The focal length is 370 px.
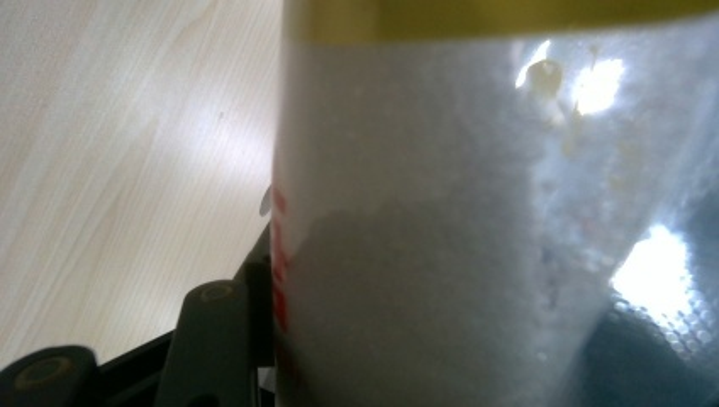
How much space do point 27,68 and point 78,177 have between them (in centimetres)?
5.8

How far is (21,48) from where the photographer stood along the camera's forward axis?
141 mm

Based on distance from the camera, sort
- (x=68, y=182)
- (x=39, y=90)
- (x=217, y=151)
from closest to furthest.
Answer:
(x=39, y=90) < (x=68, y=182) < (x=217, y=151)

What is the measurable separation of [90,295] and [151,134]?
106mm

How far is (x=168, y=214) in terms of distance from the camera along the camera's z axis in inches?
10.90

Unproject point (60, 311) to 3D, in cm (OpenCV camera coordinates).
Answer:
(-16.7, 6.0, 20.5)

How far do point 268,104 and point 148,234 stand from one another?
188 millimetres

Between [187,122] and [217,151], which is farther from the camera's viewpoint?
[217,151]

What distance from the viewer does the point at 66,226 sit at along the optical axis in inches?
7.46

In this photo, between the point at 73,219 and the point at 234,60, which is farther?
the point at 234,60

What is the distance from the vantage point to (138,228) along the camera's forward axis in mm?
247

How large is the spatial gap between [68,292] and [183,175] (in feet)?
0.350

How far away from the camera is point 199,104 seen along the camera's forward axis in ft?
0.871

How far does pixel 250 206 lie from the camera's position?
0.434m

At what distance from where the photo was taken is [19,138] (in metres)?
0.152

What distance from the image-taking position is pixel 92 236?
208 millimetres

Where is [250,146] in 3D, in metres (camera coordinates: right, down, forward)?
(-0.111, -0.058, 0.378)

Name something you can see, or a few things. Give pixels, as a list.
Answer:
- bag [475,223]
